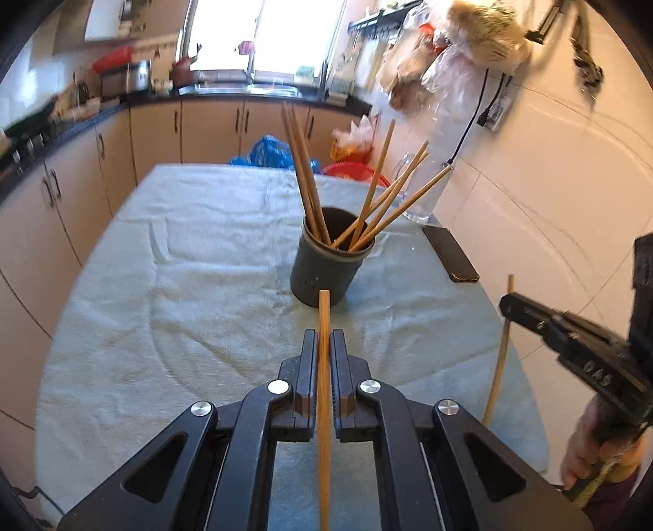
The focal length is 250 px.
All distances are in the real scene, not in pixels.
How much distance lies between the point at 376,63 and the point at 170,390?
167.7 cm

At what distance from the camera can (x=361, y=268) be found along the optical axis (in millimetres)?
389

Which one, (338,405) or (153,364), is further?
(153,364)

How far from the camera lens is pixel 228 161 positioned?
1326 mm

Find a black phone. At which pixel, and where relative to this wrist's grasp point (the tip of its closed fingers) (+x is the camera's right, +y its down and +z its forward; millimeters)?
[451, 253], offset (267, -73, 348)

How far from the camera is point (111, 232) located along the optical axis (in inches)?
11.87

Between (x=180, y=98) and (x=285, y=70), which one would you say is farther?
(x=285, y=70)

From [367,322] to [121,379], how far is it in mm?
305

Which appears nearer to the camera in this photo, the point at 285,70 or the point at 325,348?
the point at 325,348

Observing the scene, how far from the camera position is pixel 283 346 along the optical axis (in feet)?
0.873

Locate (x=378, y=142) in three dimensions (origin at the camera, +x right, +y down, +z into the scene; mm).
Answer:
(279, -666, 1152)

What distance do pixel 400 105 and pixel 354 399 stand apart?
45.83 inches

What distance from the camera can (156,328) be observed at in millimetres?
232

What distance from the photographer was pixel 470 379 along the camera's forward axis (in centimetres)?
28.5

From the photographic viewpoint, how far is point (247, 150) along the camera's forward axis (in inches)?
51.17

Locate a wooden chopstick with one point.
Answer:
(323, 311)

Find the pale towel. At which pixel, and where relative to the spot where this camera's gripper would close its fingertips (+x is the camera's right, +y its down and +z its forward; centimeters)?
[184,286], offset (-17.7, -1.6, 15.1)

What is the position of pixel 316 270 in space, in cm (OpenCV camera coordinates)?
(-0.9, -0.2, 27.2)

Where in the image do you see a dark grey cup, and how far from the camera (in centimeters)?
(327, 266), 26.2 centimeters

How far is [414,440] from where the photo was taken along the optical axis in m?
0.054

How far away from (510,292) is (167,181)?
59.2 centimetres
